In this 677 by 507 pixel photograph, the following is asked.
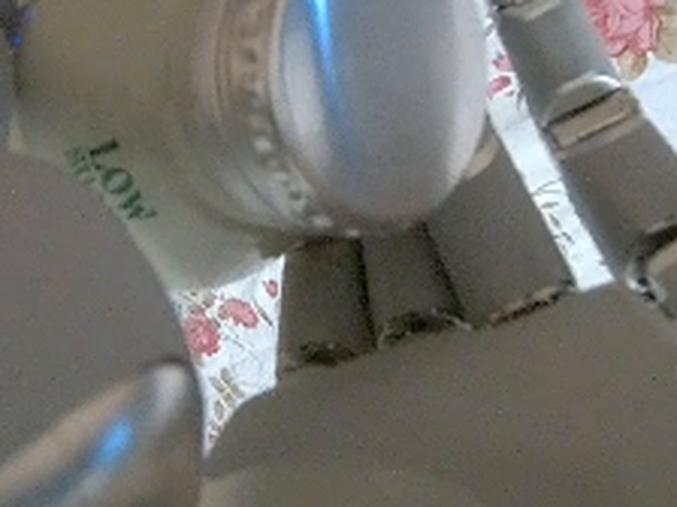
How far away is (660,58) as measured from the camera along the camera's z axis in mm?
462

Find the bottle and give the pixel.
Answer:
[225,128]

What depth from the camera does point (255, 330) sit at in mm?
697

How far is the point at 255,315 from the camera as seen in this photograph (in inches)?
27.12

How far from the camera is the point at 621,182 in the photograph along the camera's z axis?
4.40 inches

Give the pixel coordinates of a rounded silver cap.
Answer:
(358,55)
